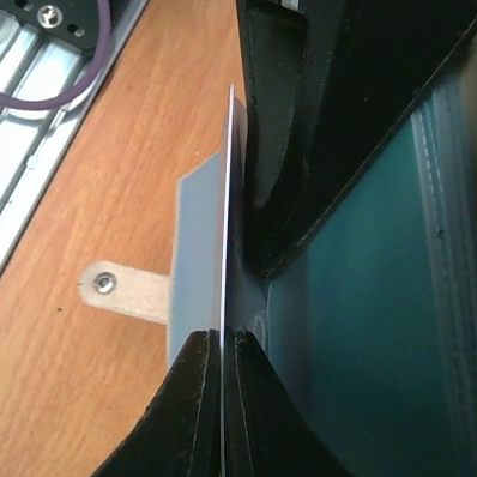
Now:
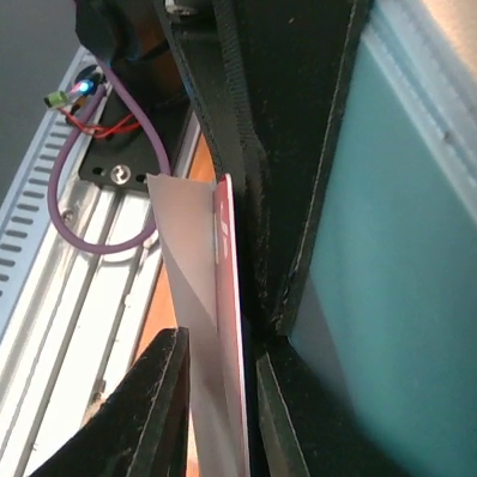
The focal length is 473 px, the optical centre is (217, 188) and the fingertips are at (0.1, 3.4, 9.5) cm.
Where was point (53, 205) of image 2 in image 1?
out of view
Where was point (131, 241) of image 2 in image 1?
[46, 102]
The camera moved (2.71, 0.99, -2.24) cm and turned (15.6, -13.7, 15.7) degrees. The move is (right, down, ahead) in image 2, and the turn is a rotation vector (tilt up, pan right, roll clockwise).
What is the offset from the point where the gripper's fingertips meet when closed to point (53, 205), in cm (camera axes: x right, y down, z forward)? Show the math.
Same point in image 1: out of view, so can't triangulate
Depth ≈ 33.7 cm
Right of the camera = (x − centre x) × depth / focal length = (53 − 217) × 33.7 / 473 = -11.7 cm
Down from the camera = (y − centre y) × depth / focal length = (205 − 188) × 33.7 / 473 = 1.2 cm
From the fingertips = (right, down, depth) − fingertips = (-11.7, 1.2, 33.7) − (0.1, 3.4, 9.5) = (-11.8, -2.2, 24.2) cm
Between the fingers? no
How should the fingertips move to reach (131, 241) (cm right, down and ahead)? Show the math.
Same point in image 1: (46, 102)
Lens distortion: small
Without the rotation = (46, 102) rotated by (-15.6, 13.7, -15.7) degrees = (167, 264)
Parallax in x = 167 − 131 = 36 px
Pixels from centre = 167 − 217 = -50 px
Depth = (focal length × move right − pixels from centre × move ahead) / parallax = (473 × 2.71 − (-50) × (-2.24)) / 36 = (1281.83 − 112) / 36 = 1169.83 / 36 = 32.5 cm
Right of the camera = (x − centre x) × depth / focal length = (131 − 217) × 32.5 / 473 = -5.9 cm
Down from the camera = (y − centre y) × depth / focal length = (241 − 188) × 32.5 / 473 = 3.6 cm
From the fingertips = (right, down, depth) − fingertips = (-5.9, 3.6, 32.5) − (0.1, 3.4, 9.5) = (-6.0, 0.2, 23.0) cm
Between the fingers? no
